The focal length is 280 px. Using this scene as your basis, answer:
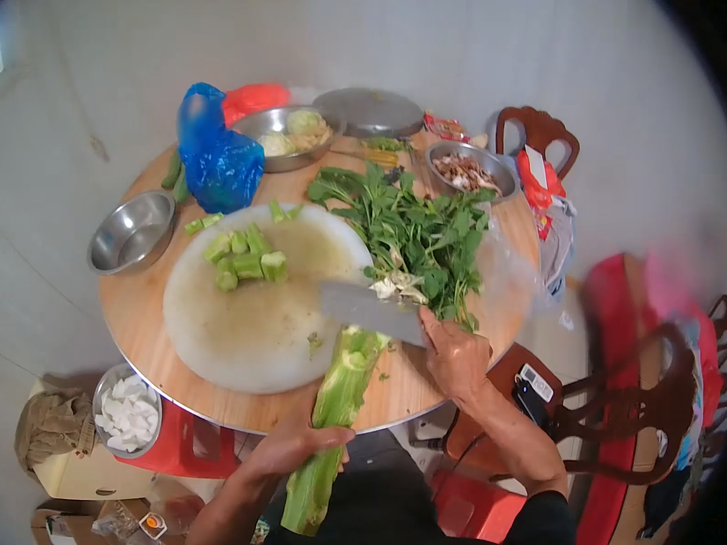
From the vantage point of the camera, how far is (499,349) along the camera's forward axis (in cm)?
48.7

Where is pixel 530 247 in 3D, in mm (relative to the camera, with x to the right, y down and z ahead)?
(440, -67, 639)

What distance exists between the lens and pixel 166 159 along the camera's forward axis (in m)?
0.725

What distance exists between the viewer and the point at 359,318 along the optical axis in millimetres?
343

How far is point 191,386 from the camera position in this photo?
388 mm

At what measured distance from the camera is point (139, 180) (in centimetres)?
67.3

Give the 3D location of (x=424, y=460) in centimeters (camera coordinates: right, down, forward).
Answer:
(26.9, 74.3, 92.0)

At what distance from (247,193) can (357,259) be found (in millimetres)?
321

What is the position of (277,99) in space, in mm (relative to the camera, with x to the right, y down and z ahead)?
(-311, -681, 904)

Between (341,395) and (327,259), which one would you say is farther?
(327,259)

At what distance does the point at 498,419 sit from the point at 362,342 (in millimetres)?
232

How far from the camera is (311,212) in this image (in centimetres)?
59.2

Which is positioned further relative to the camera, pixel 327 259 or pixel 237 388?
pixel 327 259

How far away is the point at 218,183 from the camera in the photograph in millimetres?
524

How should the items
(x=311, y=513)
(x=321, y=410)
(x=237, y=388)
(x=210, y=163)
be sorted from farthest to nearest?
(x=210, y=163) > (x=237, y=388) > (x=321, y=410) > (x=311, y=513)

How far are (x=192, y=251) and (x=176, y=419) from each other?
0.475 meters

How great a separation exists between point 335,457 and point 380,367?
19.5 cm

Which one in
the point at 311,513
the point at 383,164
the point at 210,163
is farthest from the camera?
the point at 383,164

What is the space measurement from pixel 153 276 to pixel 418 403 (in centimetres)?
61.6

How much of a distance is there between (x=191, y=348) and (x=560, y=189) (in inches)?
52.43

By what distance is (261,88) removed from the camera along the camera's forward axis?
2.708 feet

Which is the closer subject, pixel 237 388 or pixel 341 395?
pixel 341 395

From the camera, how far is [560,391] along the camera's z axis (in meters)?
0.712
